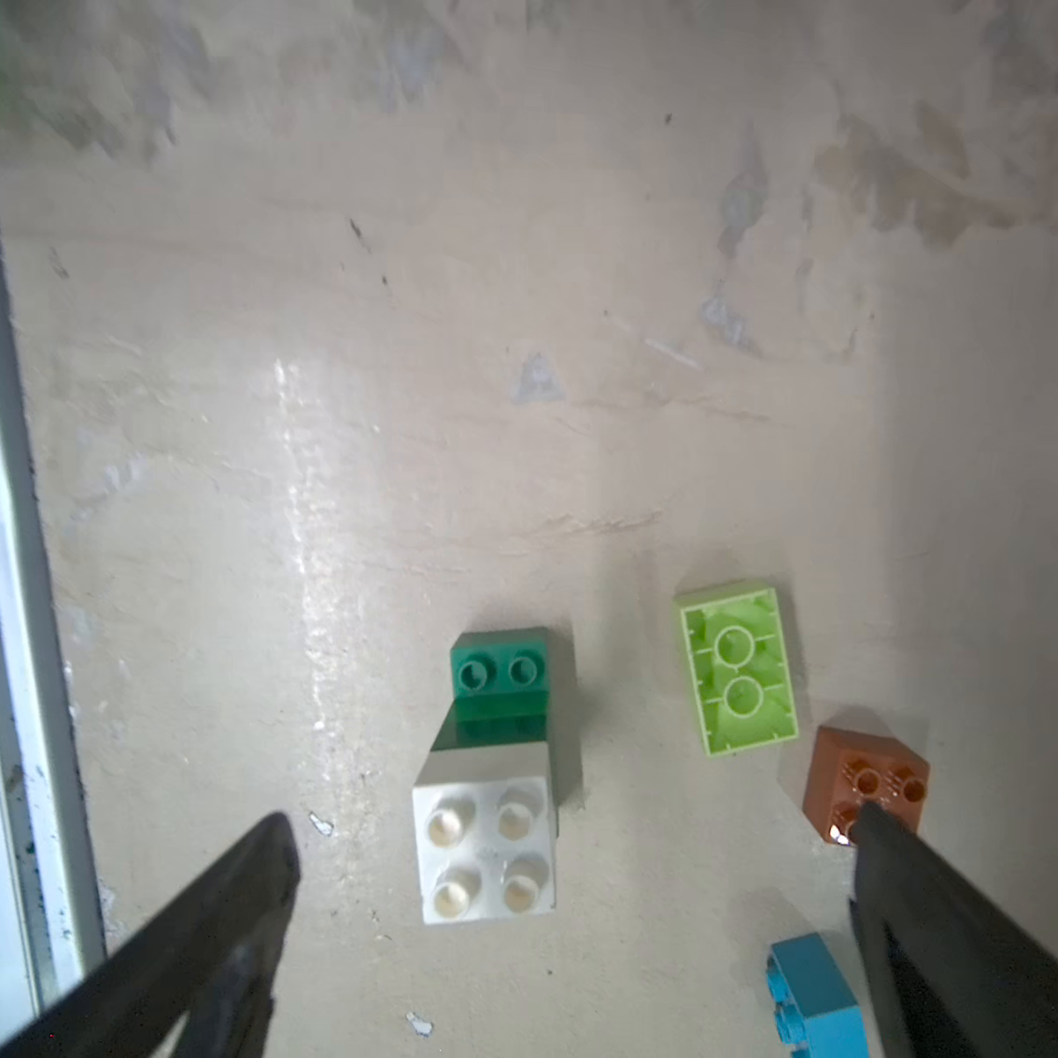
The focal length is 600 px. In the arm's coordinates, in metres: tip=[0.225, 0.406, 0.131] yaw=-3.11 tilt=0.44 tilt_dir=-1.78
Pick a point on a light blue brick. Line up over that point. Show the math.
Light blue brick: pixel (811, 998)
Where the gripper would land: (545, 679)
Gap right in the image: about 0.089 m
Gap up in the image: about -0.101 m
Image right, in the arm's axes = (cos(yaw), sin(yaw)) = (cos(-3.11), sin(-3.11)) = (-1.000, -0.032)
Image up, in the arm's axes = (-sin(yaw), cos(yaw)) = (0.032, -1.000)
Move = gap right * image right + gap up * image up = 0.089 * (-1.000, -0.032) + (-0.101) * (0.032, -1.000) = (-0.092, 0.098) m
New position = tip + move = (0.225, 0.406) + (-0.092, 0.098) = (0.133, 0.504) m
Distance to move = sqrt((-0.092)^2 + 0.098^2) = 0.134 m
Lined up before the move (within 0.02 m)? 0.134 >= 0.02, so no
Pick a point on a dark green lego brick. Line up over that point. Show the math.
Dark green lego brick: pixel (502, 676)
Where the gripper would land: (545, 679)
Gap right in the image: about -0.014 m
Gap up in the image: about 0.000 m
Image right, in the arm's axes = (cos(yaw), sin(yaw)) = (cos(-3.11), sin(-3.11)) = (-1.000, -0.032)
Image up, in the arm's axes = (-sin(yaw), cos(yaw)) = (0.032, -1.000)
Move = gap right * image right + gap up * image up = -0.014 * (-1.000, -0.032) + 0.000 * (0.032, -1.000) = (0.014, 0.000) m
New position = tip + move = (0.225, 0.406) + (0.014, 0.000) = (0.239, 0.406) m
Distance to move = sqrt(0.014^2 + 0.000^2) = 0.014 m
Lined up before the move (within 0.02 m)? 0.014 < 0.02, so yes
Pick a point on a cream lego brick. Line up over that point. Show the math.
Cream lego brick: pixel (485, 848)
Where the gripper would land: (545, 679)
Gap right in the image: about -0.018 m
Gap up in the image: about -0.021 m
Image right, in the arm's axes = (cos(yaw), sin(yaw)) = (cos(-3.11), sin(-3.11)) = (-1.000, -0.032)
Image up, in the arm's axes = (-sin(yaw), cos(yaw)) = (0.032, -1.000)
Move = gap right * image right + gap up * image up = -0.018 * (-1.000, -0.032) + (-0.021) * (0.032, -1.000) = (0.017, 0.022) m
New position = tip + move = (0.225, 0.406) + (0.017, 0.022) = (0.242, 0.428) m
Distance to move = sqrt(0.017^2 + 0.022^2) = 0.028 m
Lined up before the move (within 0.02 m)? 0.028 >= 0.02, so no
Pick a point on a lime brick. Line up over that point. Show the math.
Lime brick: pixel (741, 672)
Where the gripper would land: (545, 679)
Gap right in the image: about 0.065 m
Gap up in the image: about 0.001 m
Image right, in the arm's axes = (cos(yaw), sin(yaw)) = (cos(-3.11), sin(-3.11)) = (-1.000, -0.032)
Image up, in the arm's axes = (-sin(yaw), cos(yaw)) = (0.032, -1.000)
Move = gap right * image right + gap up * image up = 0.065 * (-1.000, -0.032) + 0.001 * (0.032, -1.000) = (-0.065, -0.003) m
New position = tip + move = (0.225, 0.406) + (-0.065, -0.003) = (0.160, 0.403) m
Distance to move = sqrt((-0.065)^2 + (-0.003)^2) = 0.065 m
Lined up before the move (within 0.02 m)? 0.065 >= 0.02, so no
